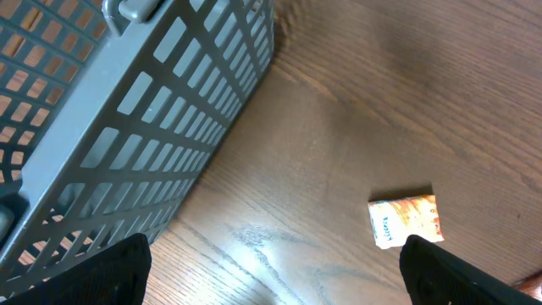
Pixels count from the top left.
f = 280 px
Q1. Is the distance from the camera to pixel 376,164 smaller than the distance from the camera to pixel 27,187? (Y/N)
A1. N

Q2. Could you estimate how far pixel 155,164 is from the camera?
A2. 23.1 cm.

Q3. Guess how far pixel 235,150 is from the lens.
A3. Maybe 38.5 cm.

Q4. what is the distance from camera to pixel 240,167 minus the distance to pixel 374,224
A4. Something like 5.9 cm.

